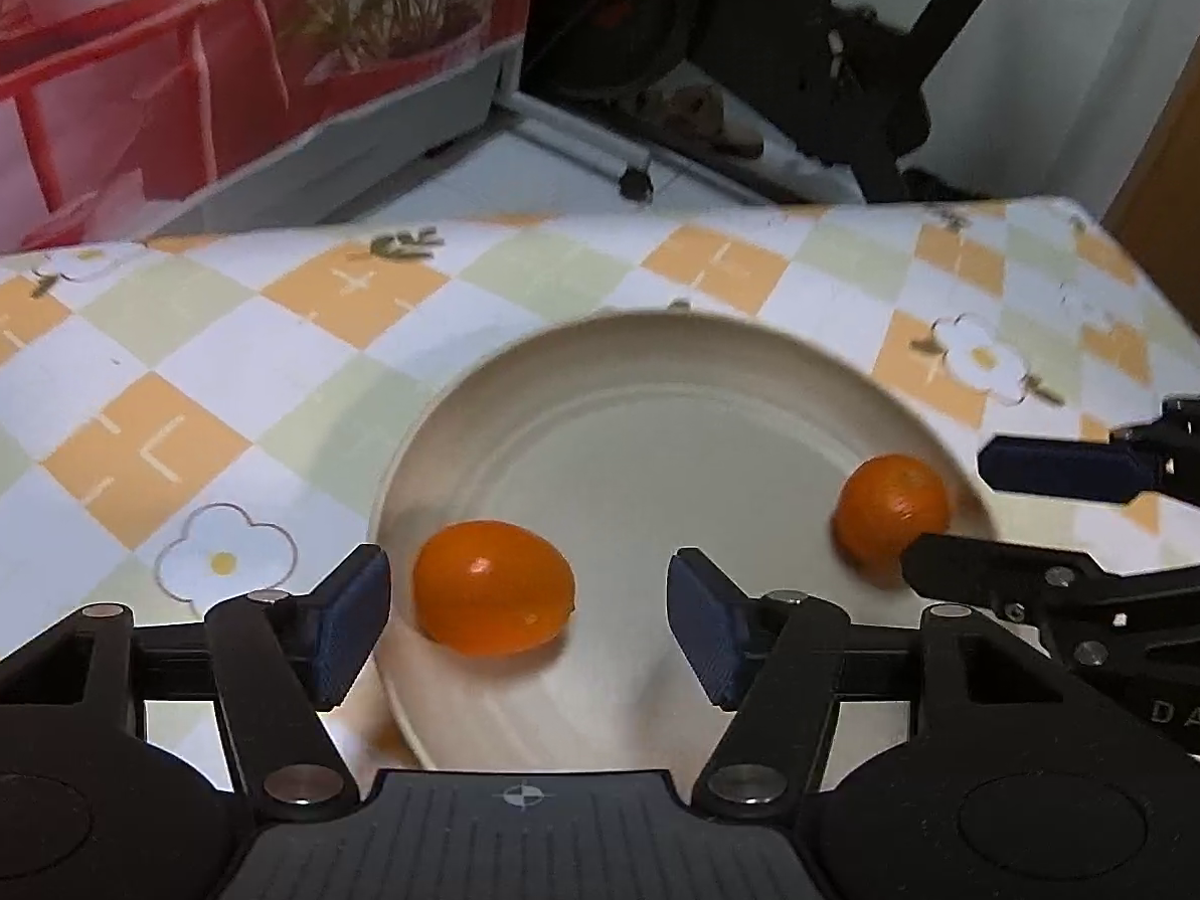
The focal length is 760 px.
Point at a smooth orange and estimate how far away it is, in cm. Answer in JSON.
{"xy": [491, 588], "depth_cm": 17.6}
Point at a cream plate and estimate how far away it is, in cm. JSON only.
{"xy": [641, 409], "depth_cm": 25.0}
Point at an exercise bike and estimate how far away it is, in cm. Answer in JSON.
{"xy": [809, 49], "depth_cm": 95.1}
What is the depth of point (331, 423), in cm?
24.5
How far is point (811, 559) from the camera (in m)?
0.223
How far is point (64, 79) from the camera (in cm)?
54.6
